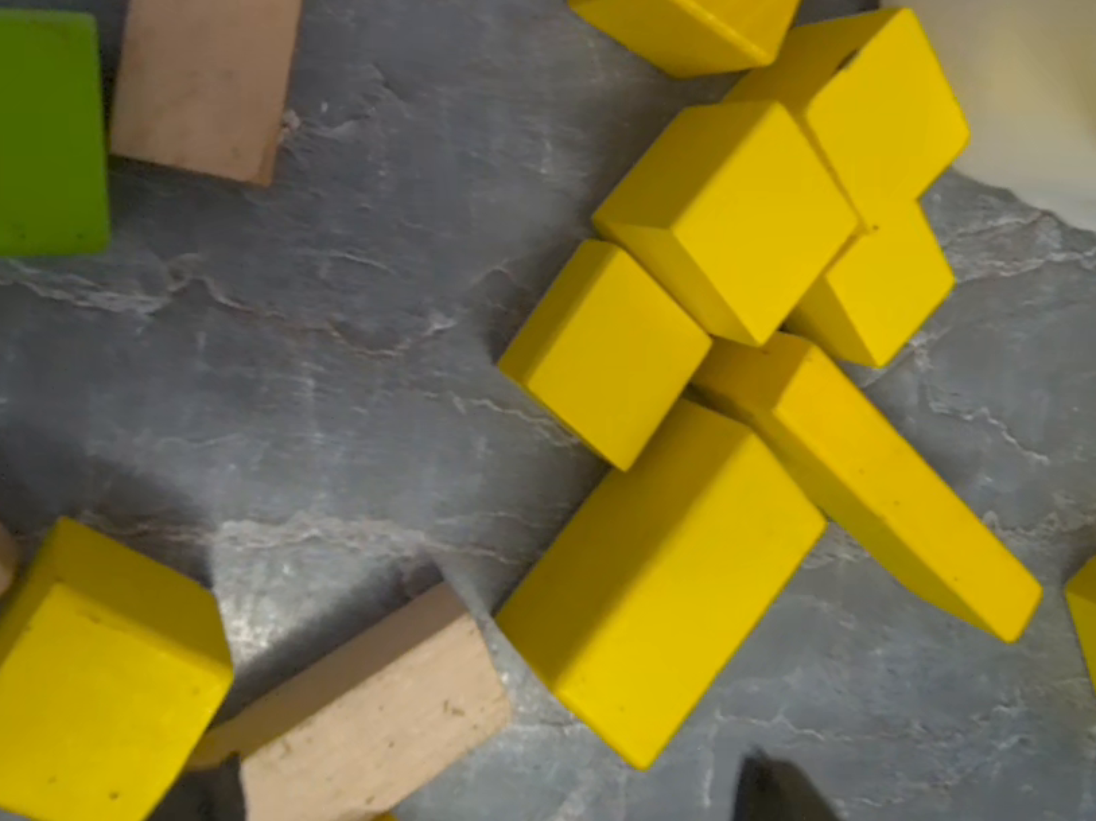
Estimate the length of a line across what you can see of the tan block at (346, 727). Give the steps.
Physical size ≈ 2.8 cm
Edge pixels: (308, 669), (397, 802)
Size in pixels = sqrt((397 - 308)^2 + (802 - 669)^2) = 160 px
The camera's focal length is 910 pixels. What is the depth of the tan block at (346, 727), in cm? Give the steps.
Distance from the camera = focal length * physical size / size in pixels = 910 * 2.8 / 160 = 15.9 cm
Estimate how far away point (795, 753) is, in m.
0.223
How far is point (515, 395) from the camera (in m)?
0.181
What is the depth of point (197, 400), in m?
0.159
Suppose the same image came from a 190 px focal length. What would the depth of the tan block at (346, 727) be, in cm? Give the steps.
Distance from the camera = focal length * physical size / size in pixels = 190 * 2.8 / 160 = 3.3 cm
